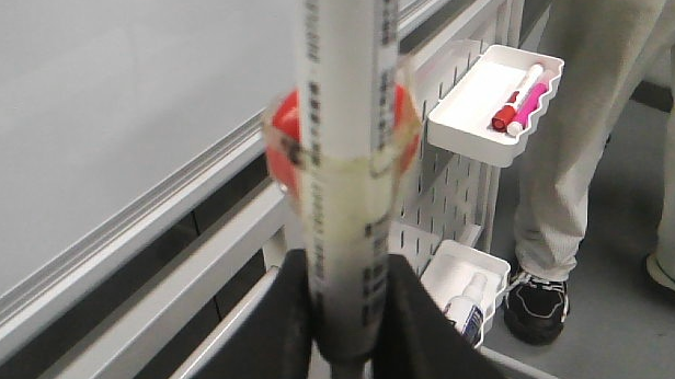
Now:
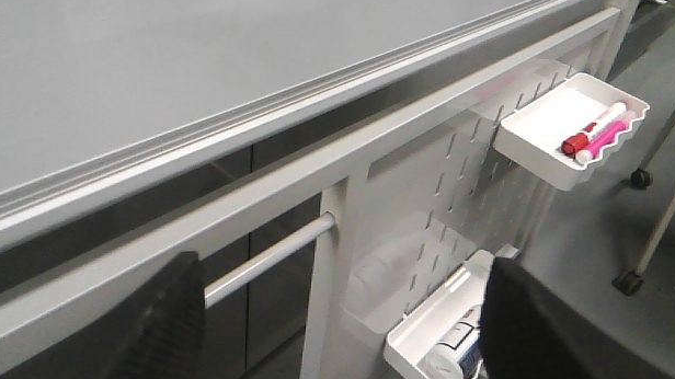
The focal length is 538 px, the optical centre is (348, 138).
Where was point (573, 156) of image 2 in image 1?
[504, 130]
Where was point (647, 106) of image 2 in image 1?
[561, 62]
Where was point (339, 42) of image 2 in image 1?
[229, 98]
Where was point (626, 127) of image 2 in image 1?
[547, 88]
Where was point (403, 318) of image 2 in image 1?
hidden
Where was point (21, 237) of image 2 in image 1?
out of view
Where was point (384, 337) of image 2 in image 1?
hidden
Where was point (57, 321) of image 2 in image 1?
out of view
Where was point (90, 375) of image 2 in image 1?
on the gripper
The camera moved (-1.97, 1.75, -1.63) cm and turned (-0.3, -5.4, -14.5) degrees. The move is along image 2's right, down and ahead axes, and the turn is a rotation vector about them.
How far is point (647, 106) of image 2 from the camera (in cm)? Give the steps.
Same point in image 1: (561, 62)
Lens distortion: small
With the camera's turn undone = (561, 62) rotated by (0.3, 5.4, 14.5) degrees = (635, 121)
Disparity in y = 121 − 106 = 15 px
Pixels from centre = 121 − 138 = -17 px
Depth = (focal length × move down − pixels from centre × move ahead) / disparity = (538 × 1.75 − (-17) × (-1.63)) / 15 = (941.5 − 27.71) / 15 = 913.79 / 15 = 60.9 cm
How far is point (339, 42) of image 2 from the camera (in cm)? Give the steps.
Same point in image 1: (229, 98)
Lens distortion: small
With the camera's turn undone = (229, 98) rotated by (0.3, 5.4, 14.5) degrees = (295, 74)
Disparity in x = 295 − 339 = -44 px
Pixels from centre = 295 − 348 = -53 px
Depth = (focal length × move right − pixels from centre × move ahead) / disparity = (538 × (-1.97) − (-53) × (-1.63)) / (-44) = (-1059.86 − 86.39) / (-44) = -1146.25 / (-44) = 26.1 cm
